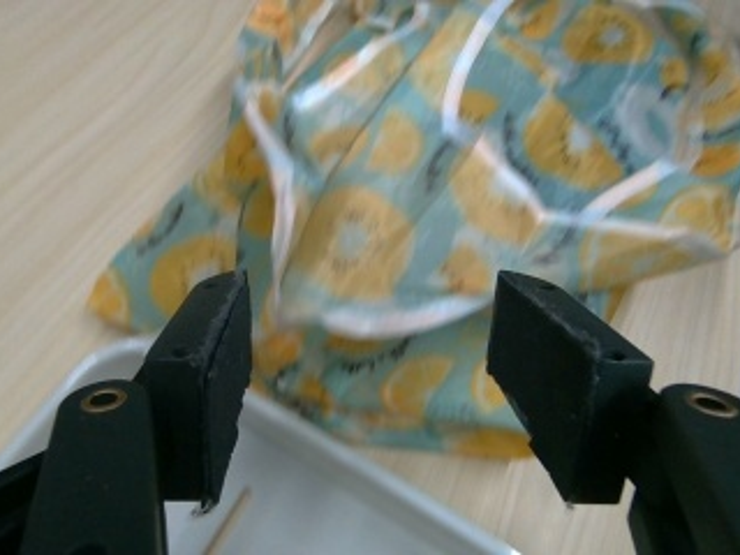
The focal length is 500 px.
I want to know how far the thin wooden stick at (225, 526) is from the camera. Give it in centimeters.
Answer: 18.7
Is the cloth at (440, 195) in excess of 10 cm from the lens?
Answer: Yes
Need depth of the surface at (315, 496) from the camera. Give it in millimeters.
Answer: 197
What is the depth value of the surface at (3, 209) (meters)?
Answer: 0.243
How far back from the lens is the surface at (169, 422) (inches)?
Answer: 2.7
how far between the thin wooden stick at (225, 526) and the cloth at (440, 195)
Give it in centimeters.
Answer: 15.1
